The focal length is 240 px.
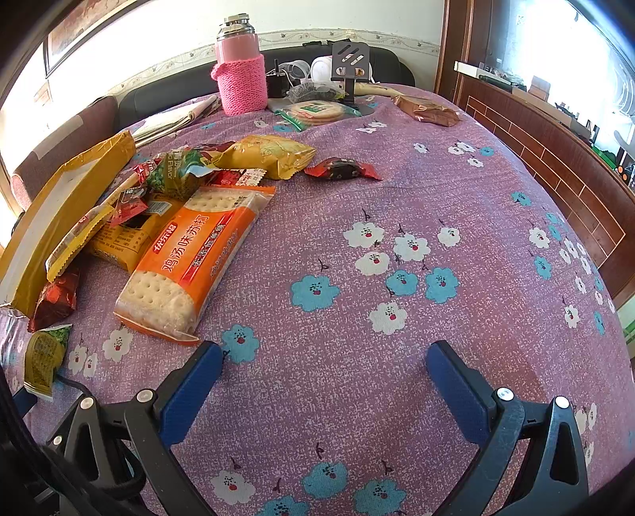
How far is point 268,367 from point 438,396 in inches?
3.24

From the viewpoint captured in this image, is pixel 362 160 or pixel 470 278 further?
pixel 362 160

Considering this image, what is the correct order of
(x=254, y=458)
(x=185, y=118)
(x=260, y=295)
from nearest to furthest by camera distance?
(x=254, y=458) → (x=260, y=295) → (x=185, y=118)

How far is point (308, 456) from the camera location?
83 millimetres

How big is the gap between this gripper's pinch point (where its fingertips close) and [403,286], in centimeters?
5.3

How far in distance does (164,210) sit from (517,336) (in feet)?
0.842

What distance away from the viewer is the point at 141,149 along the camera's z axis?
0.868 feet

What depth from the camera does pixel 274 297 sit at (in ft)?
0.426

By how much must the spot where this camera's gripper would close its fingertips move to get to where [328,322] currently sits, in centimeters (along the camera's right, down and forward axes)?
(0.1, -1.2, -0.8)

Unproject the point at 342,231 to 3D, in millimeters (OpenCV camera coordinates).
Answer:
(13, -27, 157)

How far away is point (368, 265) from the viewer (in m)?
0.142

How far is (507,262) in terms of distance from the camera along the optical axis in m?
0.140

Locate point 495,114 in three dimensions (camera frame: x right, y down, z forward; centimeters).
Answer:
(71.7, -66.1, 66.5)

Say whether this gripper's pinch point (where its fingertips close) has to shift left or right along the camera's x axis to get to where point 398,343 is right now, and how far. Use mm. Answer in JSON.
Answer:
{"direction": "right", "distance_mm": 36}

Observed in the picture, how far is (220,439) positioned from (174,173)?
181mm

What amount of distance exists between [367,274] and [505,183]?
0.204 meters

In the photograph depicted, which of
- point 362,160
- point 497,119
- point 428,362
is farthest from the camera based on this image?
point 497,119

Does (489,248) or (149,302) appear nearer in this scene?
(149,302)

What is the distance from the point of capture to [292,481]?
76 millimetres

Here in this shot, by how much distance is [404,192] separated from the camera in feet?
0.599

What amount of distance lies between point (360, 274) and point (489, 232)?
11.5 centimetres

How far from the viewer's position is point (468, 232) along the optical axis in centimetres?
15.7

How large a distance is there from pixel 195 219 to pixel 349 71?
32.4 cm

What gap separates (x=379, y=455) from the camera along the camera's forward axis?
0.082 meters

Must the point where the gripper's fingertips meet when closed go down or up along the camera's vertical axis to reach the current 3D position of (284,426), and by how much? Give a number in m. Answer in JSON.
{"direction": "down", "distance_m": 0.031}

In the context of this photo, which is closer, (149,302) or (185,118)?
(149,302)

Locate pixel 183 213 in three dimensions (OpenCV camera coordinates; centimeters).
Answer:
(-9.8, -4.2, 14.8)
